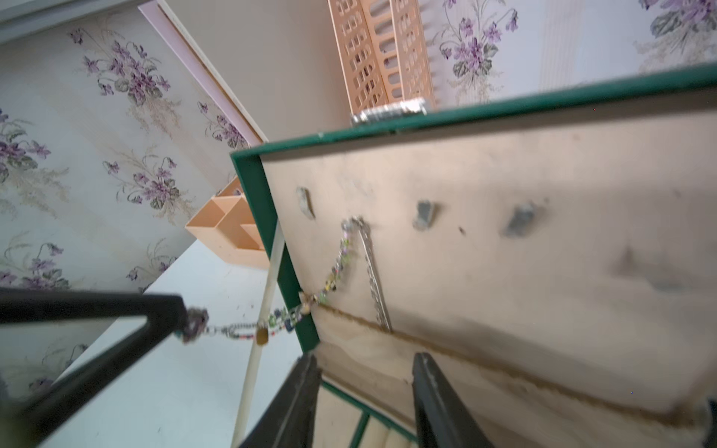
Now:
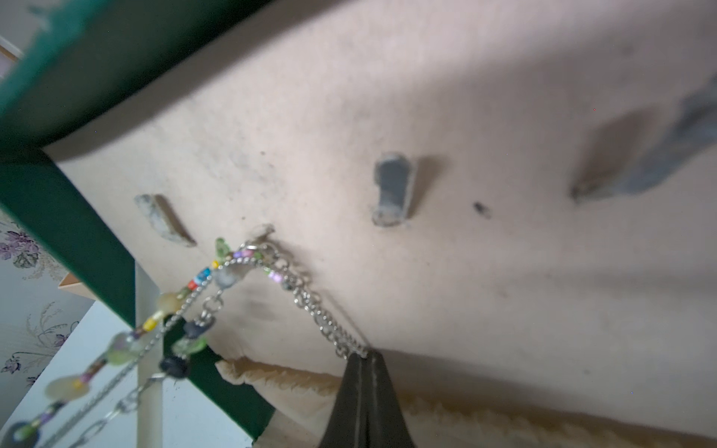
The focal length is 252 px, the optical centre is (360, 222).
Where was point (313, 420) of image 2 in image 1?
[350, 341]
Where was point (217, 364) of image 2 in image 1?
[300, 294]
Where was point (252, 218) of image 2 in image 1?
[353, 211]
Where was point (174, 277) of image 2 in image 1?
[294, 234]
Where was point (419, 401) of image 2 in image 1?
[419, 339]
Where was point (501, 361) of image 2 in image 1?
[467, 315]
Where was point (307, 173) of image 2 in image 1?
[388, 194]
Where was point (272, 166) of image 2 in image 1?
[372, 187]
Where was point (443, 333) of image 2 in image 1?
[439, 292]
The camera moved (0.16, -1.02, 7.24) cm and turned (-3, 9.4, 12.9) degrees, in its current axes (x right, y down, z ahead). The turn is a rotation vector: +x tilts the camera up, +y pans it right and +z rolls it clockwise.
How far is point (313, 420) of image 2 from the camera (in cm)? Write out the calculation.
In image 1: (350, 341)
Lens distortion: small, but non-square pixels can throw off triangulation
Depth ≈ 11.8 cm
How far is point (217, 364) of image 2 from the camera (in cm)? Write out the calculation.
In image 1: (300, 294)
Lens distortion: small, but non-square pixels can throw off triangulation
Depth ≈ 12.5 cm
